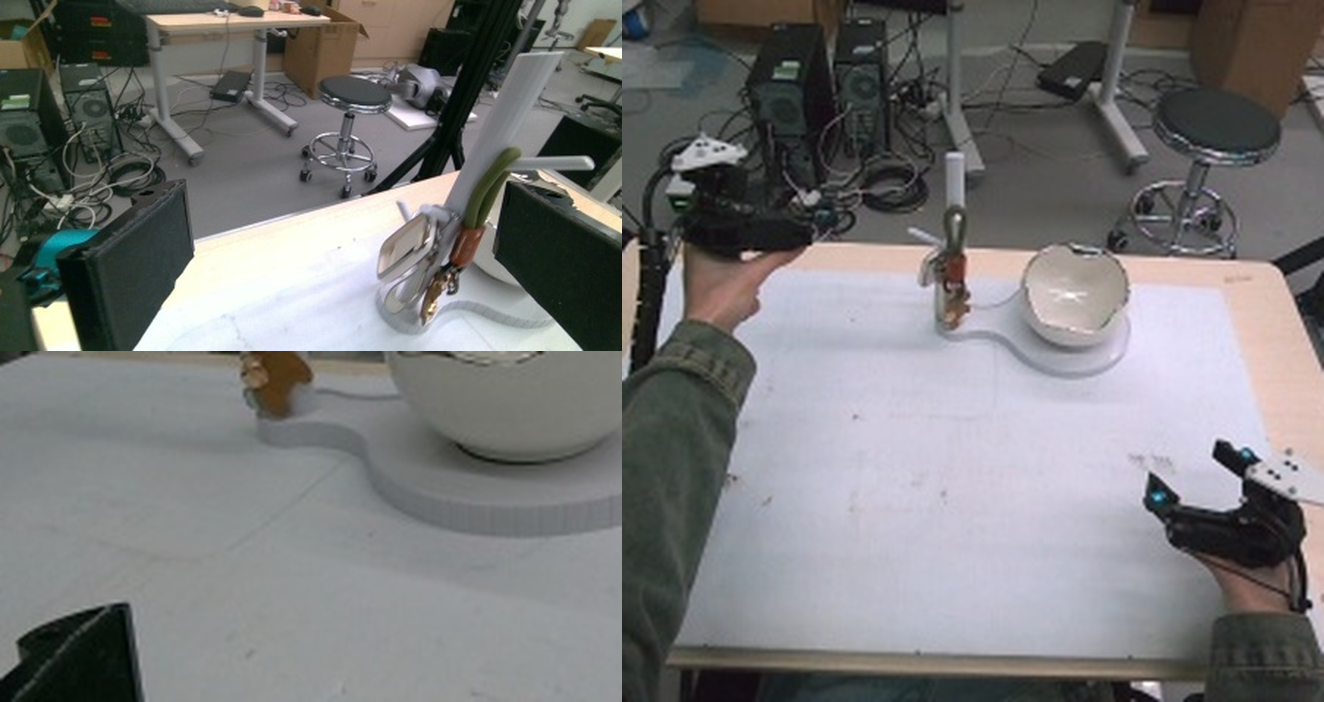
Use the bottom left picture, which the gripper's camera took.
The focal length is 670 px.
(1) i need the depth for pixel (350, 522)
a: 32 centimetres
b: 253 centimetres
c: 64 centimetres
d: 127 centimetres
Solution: a
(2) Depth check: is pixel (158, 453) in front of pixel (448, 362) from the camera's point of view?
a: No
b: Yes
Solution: a
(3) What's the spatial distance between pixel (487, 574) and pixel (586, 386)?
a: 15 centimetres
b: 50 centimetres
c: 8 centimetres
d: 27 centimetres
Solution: c
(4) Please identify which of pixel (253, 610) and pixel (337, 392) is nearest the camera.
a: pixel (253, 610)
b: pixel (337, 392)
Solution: a
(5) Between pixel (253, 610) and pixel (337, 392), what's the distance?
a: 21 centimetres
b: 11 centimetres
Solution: a
